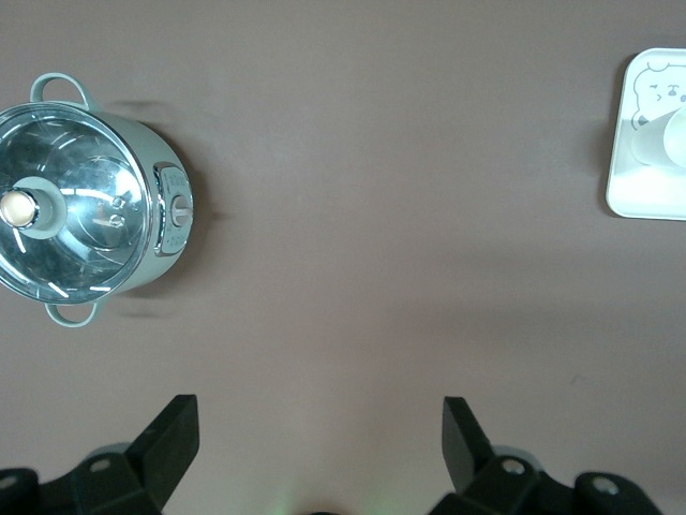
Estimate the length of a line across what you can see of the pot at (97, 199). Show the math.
Actual size ≈ 26.3 cm
Edges: (14, 290), (135, 121)
Size in the image = √((135 − 14)² + (290 − 121)²) = 208 px
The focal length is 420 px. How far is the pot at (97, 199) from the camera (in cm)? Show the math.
Distance from the camera = focal length × actual size / size in the image = 420 × 26.3 / 208 = 53.1 cm
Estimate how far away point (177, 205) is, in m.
0.532
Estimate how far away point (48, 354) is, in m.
0.671
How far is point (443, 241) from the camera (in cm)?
60.5
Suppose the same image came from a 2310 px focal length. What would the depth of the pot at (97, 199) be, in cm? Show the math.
Distance from the camera = focal length × actual size / size in the image = 2310 × 26.3 / 208 = 292.1 cm
